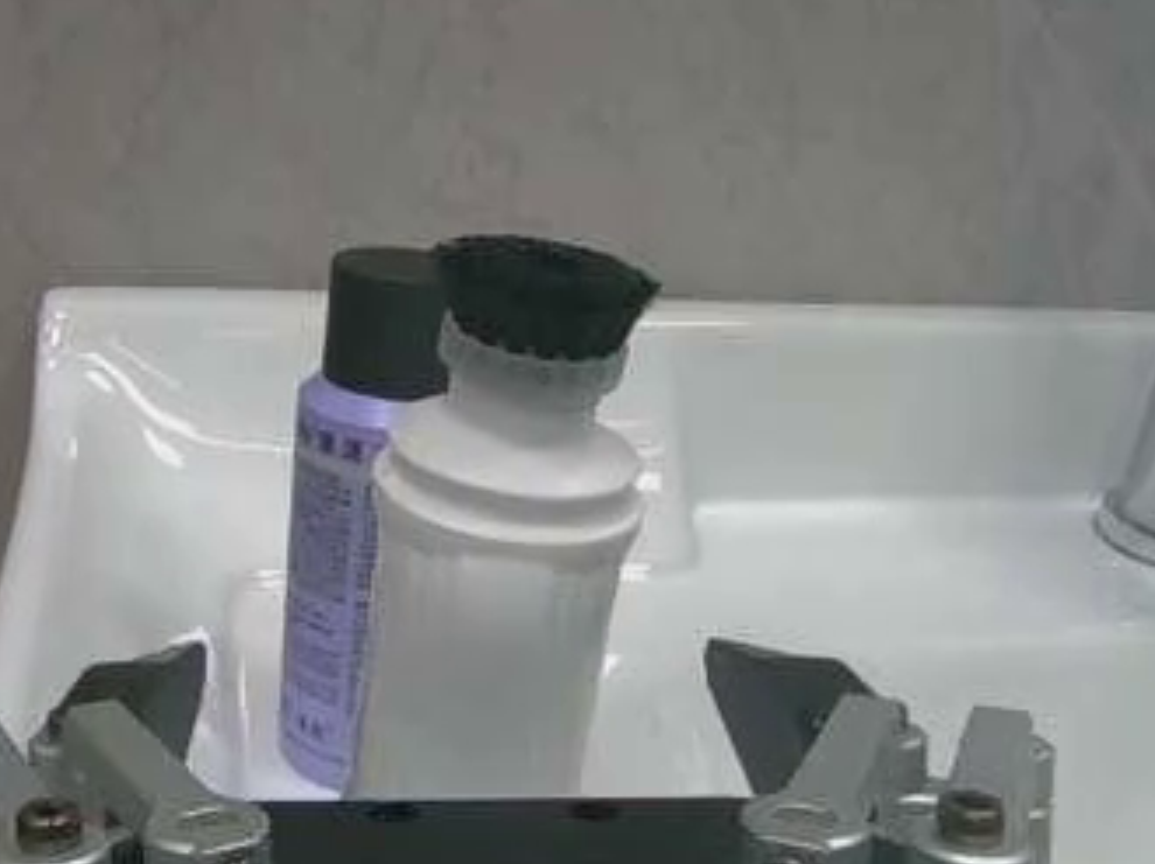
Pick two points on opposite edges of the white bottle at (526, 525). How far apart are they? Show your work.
Real size ≈ 3.6 cm
Edge pixels: (375, 510), (636, 537)
Size in the image = √((636 - 375)² + (537 - 510)²) = 262 px
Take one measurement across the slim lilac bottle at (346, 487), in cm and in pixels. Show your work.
Real size ≈ 11.7 cm
Edge pixels: (282, 751), (405, 248)
Size in the image = √((405 - 282)² + (751 - 248)²) = 518 px
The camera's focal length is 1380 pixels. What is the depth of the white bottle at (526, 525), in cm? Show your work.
Depth = focal length · real size / size in the image = 1380 · 3.6 / 262 = 19.0 cm
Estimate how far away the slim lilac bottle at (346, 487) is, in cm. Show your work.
Depth = focal length · real size / size in the image = 1380 · 11.7 / 518 = 31.2 cm
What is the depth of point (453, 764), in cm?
19.7
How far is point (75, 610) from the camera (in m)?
0.302
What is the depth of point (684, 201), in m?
0.466
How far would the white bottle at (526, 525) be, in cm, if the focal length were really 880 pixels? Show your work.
Depth = focal length · real size / size in the image = 880 · 3.6 / 262 = 12.1 cm
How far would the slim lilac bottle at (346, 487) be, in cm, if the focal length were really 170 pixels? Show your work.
Depth = focal length · real size / size in the image = 170 · 11.7 / 518 = 3.8 cm
